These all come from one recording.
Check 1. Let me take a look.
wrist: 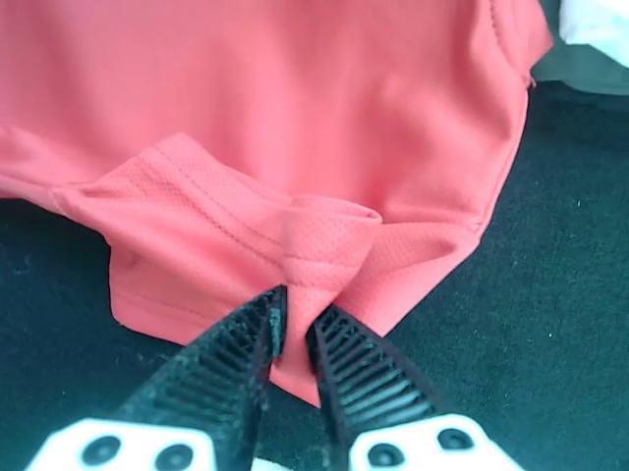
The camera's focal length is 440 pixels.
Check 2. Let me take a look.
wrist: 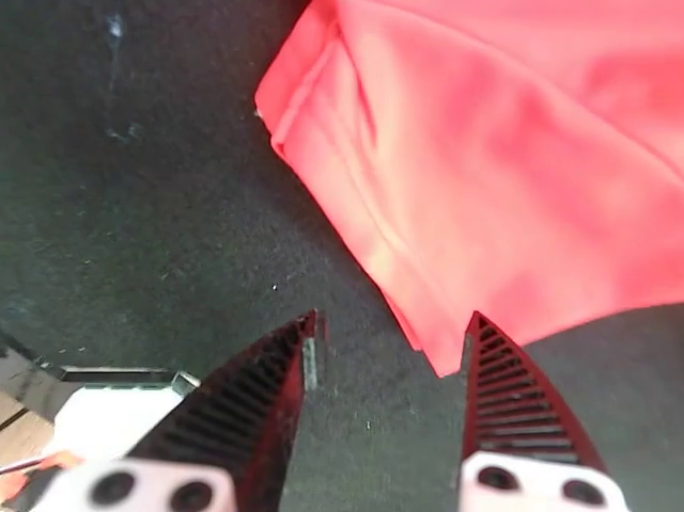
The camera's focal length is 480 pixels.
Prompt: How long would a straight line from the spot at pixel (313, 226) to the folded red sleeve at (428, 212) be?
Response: They're about 4.1 cm apart.

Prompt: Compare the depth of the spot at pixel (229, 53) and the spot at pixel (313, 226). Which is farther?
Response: Looks like the spot at pixel (313, 226).

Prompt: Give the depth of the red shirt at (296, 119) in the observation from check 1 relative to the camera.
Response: Approximately 17.5 cm.

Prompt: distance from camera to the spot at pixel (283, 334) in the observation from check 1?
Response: About 12.5 cm from the camera.

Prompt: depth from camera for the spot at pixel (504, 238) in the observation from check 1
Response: Roughly 20.2 cm.

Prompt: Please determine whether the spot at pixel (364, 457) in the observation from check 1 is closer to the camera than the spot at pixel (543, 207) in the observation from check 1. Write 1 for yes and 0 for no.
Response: 1

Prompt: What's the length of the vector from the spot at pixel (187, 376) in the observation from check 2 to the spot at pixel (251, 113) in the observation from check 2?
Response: Roughly 13.0 cm in a straight line.

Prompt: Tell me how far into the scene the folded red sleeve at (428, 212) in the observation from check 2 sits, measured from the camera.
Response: Maybe 16.2 cm.

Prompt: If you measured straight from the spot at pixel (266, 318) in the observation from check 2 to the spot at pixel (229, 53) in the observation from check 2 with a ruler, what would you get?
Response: The distance is about 10.1 cm.

